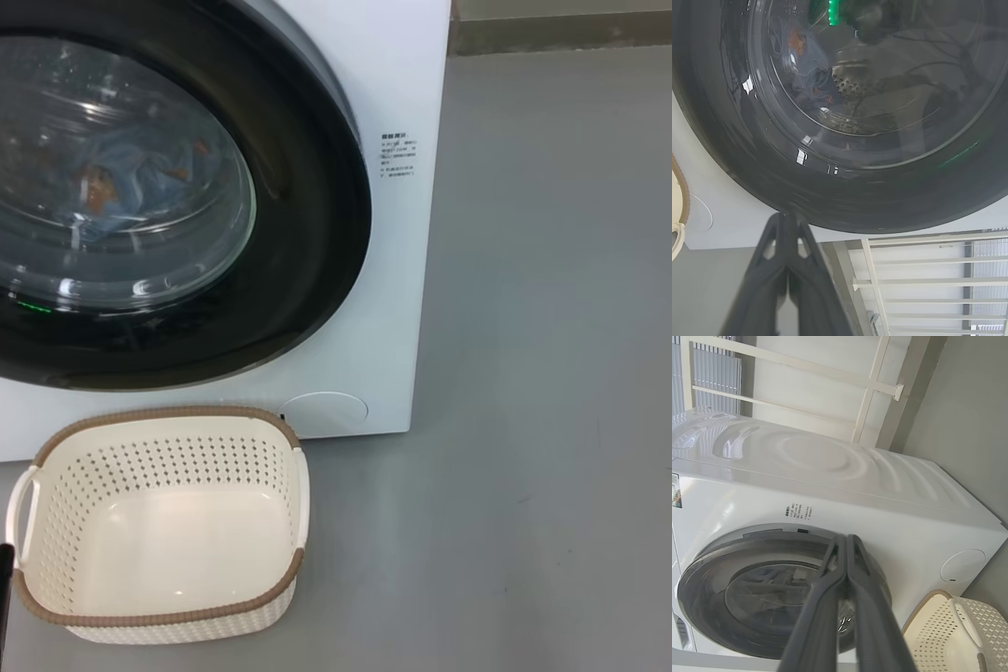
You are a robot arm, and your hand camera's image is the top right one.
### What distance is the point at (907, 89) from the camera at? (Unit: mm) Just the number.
365

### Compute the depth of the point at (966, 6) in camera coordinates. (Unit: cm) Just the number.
30.9

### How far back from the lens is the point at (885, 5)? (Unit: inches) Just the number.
13.0

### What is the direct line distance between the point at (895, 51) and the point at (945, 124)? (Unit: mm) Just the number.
105

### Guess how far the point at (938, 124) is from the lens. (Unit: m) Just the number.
0.369

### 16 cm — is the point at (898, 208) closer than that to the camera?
no

